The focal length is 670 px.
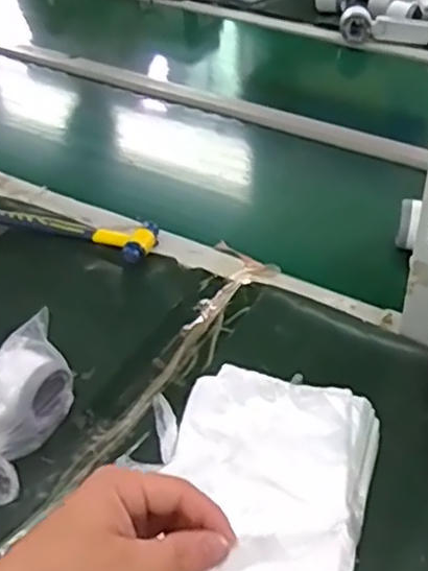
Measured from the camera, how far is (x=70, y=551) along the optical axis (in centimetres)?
34.3

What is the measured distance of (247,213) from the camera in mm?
2587

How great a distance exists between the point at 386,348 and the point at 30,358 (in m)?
0.325

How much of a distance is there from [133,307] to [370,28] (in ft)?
2.562

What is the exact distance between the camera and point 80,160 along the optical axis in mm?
2422

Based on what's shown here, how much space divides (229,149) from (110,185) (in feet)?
1.447

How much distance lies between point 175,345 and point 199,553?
323 mm

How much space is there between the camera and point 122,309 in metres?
0.724

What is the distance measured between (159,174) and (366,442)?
200.0 centimetres

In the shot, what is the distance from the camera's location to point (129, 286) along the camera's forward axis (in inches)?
29.60

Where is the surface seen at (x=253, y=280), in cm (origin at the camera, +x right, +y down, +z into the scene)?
(4.5, -0.7, 74.0)

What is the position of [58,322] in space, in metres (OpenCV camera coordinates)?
(-0.152, 0.035, 0.697)

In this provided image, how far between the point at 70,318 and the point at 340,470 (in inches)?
12.82

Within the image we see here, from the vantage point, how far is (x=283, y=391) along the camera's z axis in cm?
57.1

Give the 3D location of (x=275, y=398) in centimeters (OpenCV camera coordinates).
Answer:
(5.3, 9.4, 56.7)

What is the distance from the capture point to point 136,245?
77.4 centimetres

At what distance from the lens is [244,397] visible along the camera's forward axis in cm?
57.2

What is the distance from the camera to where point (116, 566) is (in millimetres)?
346
